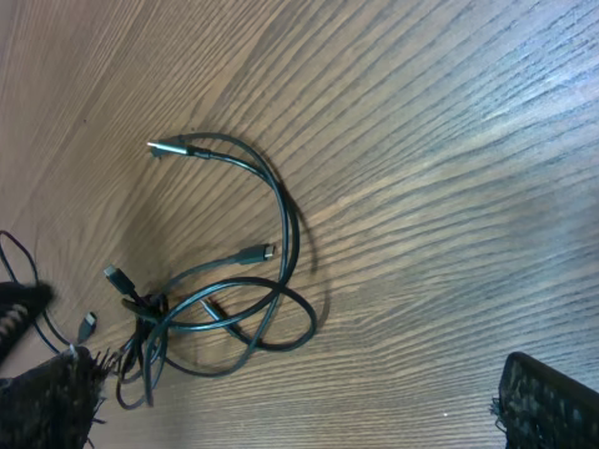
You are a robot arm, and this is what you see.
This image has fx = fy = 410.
Prompt: Checking: how far is the surface at <468, 28> from the surface at <199, 373>? A rough figure will do.
Response: 0.35 meters

Prompt: Depth reading at the surface at <199, 373>? A rough figure will do.
Response: 0.38 meters

Prompt: Which of these is closer to the viewer: the surface at <164, 46> or the surface at <464, 45>?
Response: the surface at <464, 45>

Prompt: Where along the depth axis is the surface at <468, 28>, counting from the camera? A rough figure will do.
Response: 0.19 meters

Prompt: In this photo, does the surface at <59, 236> lie less than 0.9 meters from the point the shot was taken from? (yes/no)
Response: yes

Prompt: Determine whether the surface at <76, 272> is positioned farther from the camera than the surface at <197, 366>. (yes/no)
Response: yes

